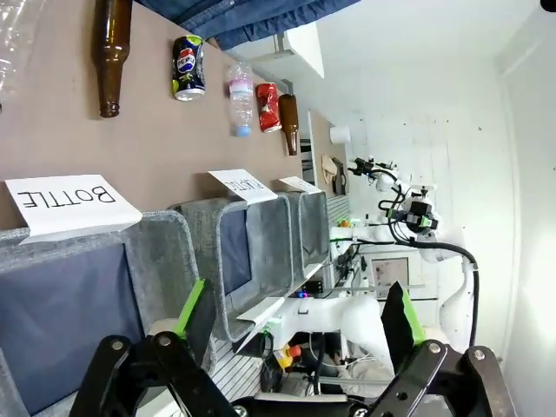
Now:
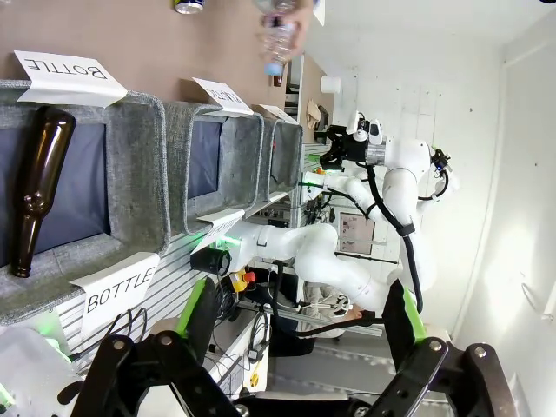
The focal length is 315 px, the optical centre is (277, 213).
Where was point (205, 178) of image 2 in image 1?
[237, 270]
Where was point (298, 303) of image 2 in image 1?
[344, 360]
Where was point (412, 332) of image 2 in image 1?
on the gripper
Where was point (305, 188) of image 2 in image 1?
[333, 244]
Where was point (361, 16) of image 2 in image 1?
[356, 58]
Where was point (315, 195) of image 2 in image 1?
[345, 249]
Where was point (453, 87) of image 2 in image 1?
[458, 110]
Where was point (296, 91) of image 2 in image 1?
[308, 147]
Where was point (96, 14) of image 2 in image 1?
[91, 121]
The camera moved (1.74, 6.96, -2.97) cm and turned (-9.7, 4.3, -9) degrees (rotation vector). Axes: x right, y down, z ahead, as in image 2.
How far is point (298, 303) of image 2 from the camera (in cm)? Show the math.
In image 1: (344, 360)
Lens distortion: too large to triangulate
Estimated depth ≈ 223.9 cm
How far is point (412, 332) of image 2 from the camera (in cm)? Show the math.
In image 1: it moves with the camera, so can't triangulate
Estimated depth ≈ 10.1 cm
